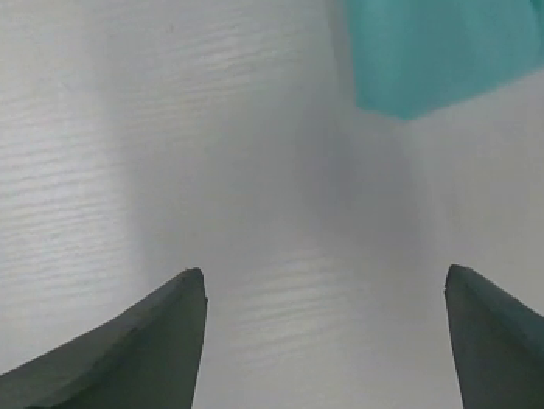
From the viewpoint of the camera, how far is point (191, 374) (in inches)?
5.44

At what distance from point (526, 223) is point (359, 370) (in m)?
0.101

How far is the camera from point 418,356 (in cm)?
27.5

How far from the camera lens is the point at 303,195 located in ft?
0.857

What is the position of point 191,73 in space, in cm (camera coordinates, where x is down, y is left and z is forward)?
(-5.4, 3.2, 25.3)

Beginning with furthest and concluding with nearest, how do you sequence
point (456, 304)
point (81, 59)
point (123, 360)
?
point (81, 59) → point (456, 304) → point (123, 360)

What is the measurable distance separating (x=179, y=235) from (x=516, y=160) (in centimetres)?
15.0

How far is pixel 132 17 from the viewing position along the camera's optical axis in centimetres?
24.9

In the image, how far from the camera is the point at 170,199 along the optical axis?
0.858 feet

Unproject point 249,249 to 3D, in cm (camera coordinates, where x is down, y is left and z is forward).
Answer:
(1.9, 0.9, 26.5)

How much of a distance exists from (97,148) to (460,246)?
0.161 m

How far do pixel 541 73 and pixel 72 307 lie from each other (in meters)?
0.226

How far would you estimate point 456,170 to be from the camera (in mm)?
258

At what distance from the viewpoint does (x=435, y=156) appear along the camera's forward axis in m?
0.258

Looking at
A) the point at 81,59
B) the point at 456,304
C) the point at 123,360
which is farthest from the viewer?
the point at 81,59

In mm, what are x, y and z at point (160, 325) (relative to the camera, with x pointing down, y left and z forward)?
(22, 20, 114)

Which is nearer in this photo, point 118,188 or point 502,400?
point 502,400

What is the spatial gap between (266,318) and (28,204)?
0.111 m

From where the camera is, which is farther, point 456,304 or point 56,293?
point 56,293

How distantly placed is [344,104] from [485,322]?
156 mm

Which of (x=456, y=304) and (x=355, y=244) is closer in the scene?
(x=456, y=304)

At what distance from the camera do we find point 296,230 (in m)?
0.264

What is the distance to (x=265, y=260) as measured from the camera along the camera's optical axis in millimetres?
266
